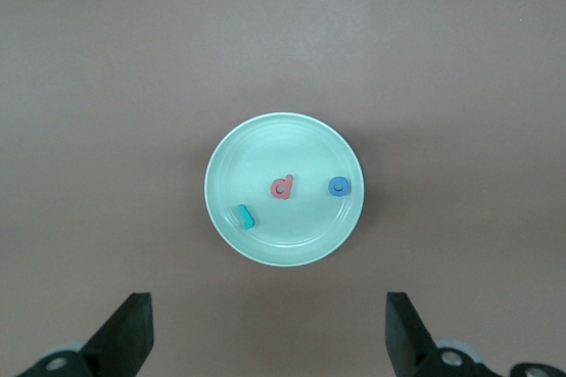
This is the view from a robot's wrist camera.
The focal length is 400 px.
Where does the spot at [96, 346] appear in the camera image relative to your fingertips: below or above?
below
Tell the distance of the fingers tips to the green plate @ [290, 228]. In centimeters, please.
35
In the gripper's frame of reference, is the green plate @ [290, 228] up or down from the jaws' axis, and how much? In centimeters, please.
down by 7
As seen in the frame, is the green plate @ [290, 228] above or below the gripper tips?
above
